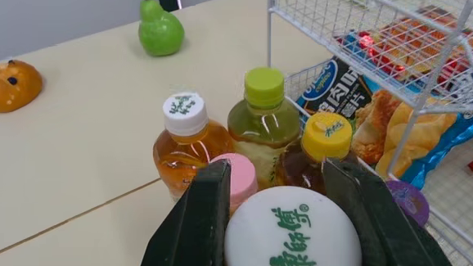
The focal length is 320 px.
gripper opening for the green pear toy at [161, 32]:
7 cm
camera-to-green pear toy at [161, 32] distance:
51 cm
